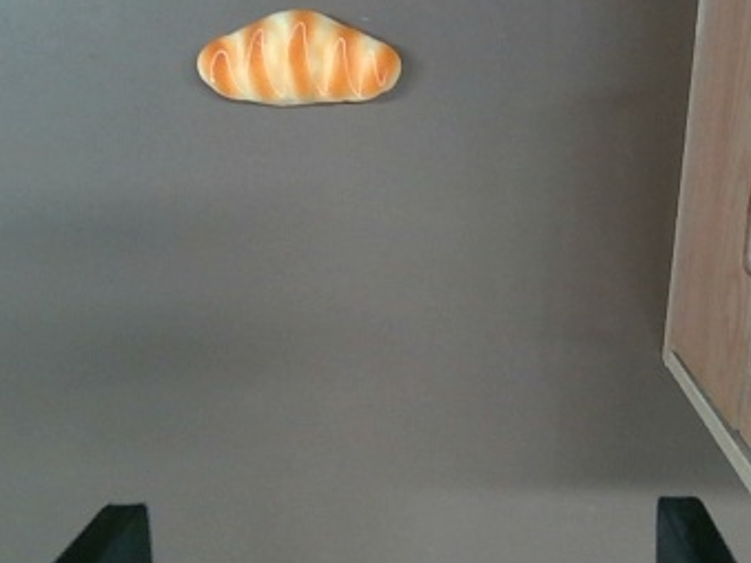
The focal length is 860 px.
Q: in the tool frame, how should the end effector translate to align with the roll? Measure in metres.
Answer: Left 0.093m; up 0.075m
Is the gripper going to be short of the roll even after moving 0.87m in the direction it points? Reply YES or NO.
Answer: NO
